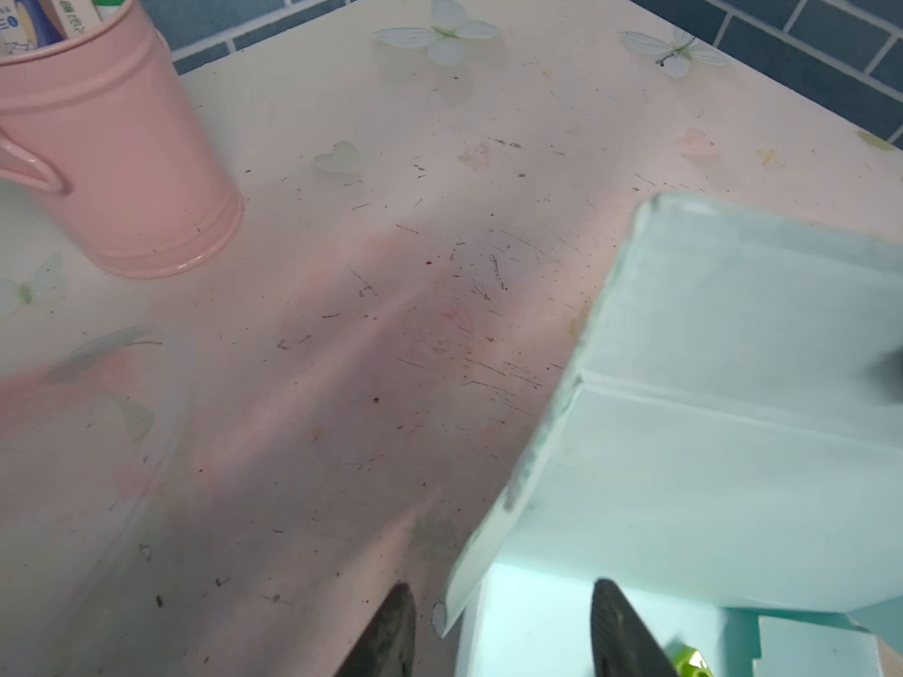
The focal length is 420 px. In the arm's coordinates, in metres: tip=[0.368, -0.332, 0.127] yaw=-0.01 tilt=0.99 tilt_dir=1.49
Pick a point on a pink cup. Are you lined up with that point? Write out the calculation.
Pink cup: pixel (77, 114)
Where the gripper would land if lowered vertically: (469, 609)
Offset right in the image: about -0.178 m
Offset up in the image: about 0.172 m
Image right, in the arm's axes = (cos(yaw), sin(yaw)) = (cos(-0.01), sin(-0.01)) = (1.000, -0.010)
Image up, in the arm's axes = (-sin(yaw), cos(yaw)) = (0.010, 1.000)
Move = offset right * image right + offset up * image up = -0.178 * (1.000, -0.010) + 0.172 * (0.010, 1.000) = (-0.176, 0.174) m
Goal = tip + move = (0.368, -0.332) + (-0.176, 0.174) = (0.192, -0.158) m
Distance to move = sqrt((-0.176)^2 + 0.174^2) = 0.247 m
Lined up (within 0.02 m)? 0.247 >= 0.02, so no
